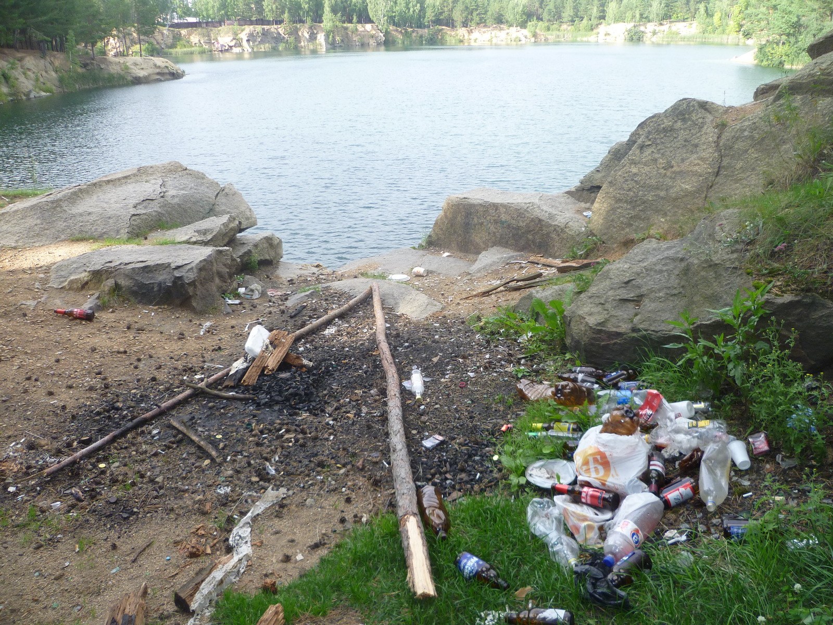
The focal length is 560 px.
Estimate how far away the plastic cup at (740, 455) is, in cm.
319.1
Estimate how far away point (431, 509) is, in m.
3.24
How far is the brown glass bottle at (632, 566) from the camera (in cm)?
267.4
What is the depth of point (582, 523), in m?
3.06
